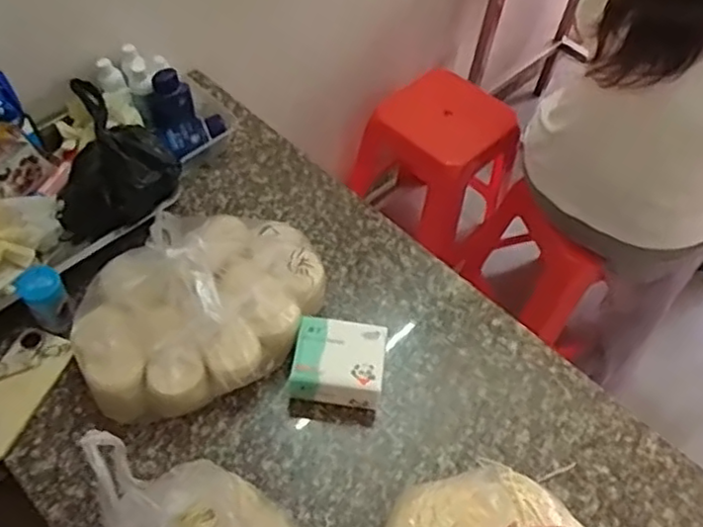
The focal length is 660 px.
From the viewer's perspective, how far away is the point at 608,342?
1542 millimetres

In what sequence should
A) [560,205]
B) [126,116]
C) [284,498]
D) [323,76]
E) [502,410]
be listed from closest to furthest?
[284,498]
[502,410]
[126,116]
[560,205]
[323,76]

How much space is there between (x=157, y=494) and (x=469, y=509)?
12.48 inches

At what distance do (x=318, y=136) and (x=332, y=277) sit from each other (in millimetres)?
832

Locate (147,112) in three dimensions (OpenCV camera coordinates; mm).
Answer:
(-315, -234, 1018)

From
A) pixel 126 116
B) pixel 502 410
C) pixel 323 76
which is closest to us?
pixel 502 410

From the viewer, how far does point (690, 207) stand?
1.12 m

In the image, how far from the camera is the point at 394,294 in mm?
932

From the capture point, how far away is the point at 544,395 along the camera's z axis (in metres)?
0.86

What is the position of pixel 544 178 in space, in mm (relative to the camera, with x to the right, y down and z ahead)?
(373, -165, 1290)

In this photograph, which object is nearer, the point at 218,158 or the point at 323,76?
the point at 218,158

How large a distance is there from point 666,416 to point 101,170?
4.726ft

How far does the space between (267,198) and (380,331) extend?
1.042ft

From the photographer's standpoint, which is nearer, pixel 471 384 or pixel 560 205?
pixel 471 384

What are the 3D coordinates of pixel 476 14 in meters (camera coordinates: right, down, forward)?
(0.319, -0.639, 1.706)

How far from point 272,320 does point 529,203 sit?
818 mm

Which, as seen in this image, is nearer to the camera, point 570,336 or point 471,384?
point 471,384

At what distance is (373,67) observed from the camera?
161.4 centimetres

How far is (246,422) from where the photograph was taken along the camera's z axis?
808 mm

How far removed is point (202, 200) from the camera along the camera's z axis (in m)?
1.01

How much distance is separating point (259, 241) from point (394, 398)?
0.26 m

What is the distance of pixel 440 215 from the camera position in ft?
5.39

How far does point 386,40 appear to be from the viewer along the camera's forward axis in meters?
1.56
